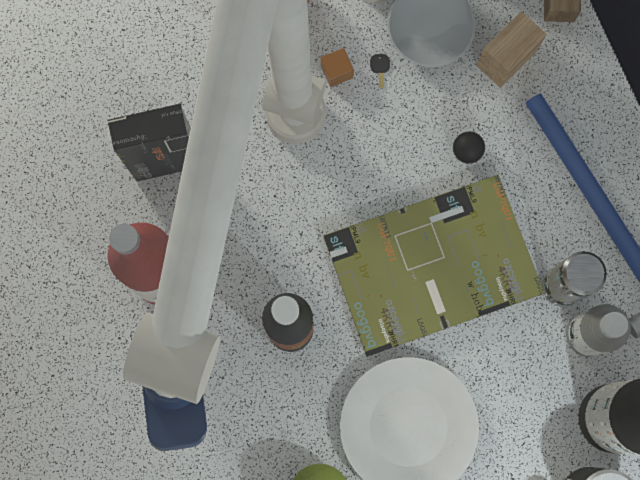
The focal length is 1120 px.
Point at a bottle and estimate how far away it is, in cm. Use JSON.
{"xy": [598, 330], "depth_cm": 134.0}
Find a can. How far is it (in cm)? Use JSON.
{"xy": [574, 279], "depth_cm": 133.2}
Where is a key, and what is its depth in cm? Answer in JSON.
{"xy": [380, 66], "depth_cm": 151.3}
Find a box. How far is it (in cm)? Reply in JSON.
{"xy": [151, 141], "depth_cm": 132.2}
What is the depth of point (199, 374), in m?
0.93
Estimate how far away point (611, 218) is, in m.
1.46
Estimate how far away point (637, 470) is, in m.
1.43
